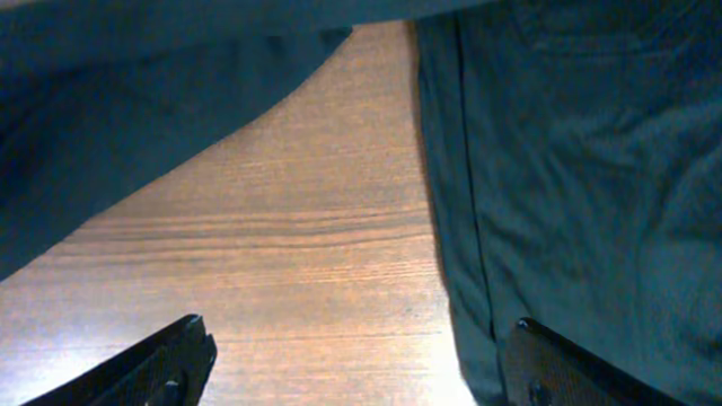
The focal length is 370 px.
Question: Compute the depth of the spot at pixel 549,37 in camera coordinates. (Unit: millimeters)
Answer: 257

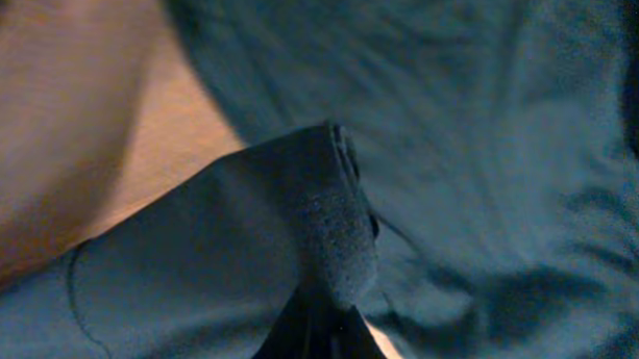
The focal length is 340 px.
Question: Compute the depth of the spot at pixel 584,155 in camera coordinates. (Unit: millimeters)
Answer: 212

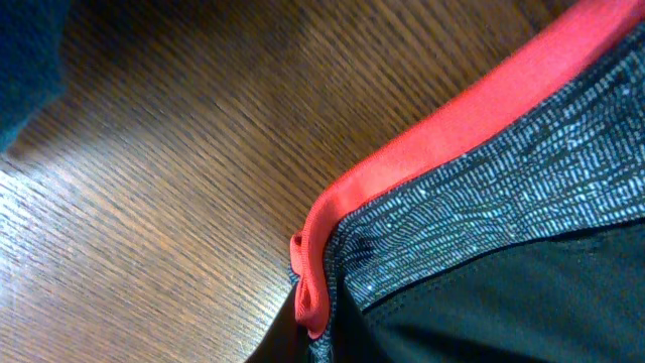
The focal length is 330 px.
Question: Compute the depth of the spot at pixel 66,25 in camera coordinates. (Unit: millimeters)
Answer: 74

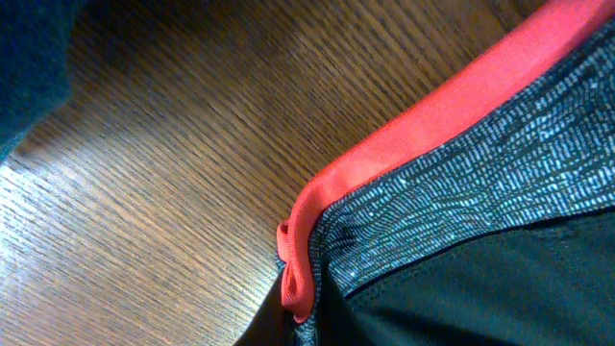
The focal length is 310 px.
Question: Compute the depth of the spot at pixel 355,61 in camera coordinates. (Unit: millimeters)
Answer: 79

